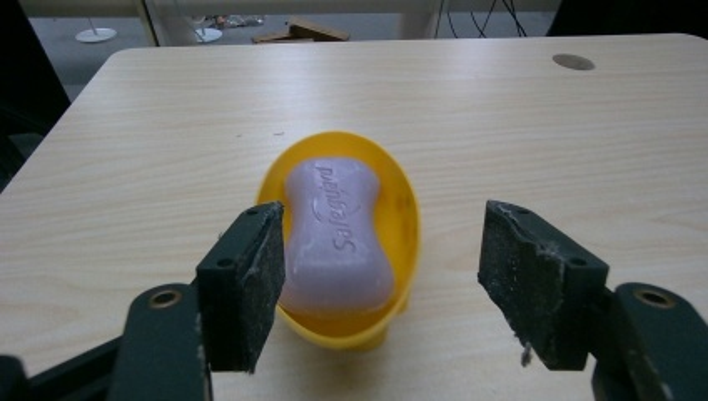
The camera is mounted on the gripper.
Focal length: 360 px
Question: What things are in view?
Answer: Soap bar, yellow dish, table, gripper jaws, cables

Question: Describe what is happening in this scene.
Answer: A pale purple bar of soap rests in a yellow oval dish on a light wood-grain table. The two dark, worn jaws of a gripper are open in the foreground, with the dish near the left one. Behind the table, some cables and a few items on the floor can be seen.

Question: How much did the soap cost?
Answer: Can't tell from the photo

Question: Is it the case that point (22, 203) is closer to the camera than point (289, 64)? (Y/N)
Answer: Y

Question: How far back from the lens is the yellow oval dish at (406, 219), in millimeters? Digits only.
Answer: 179

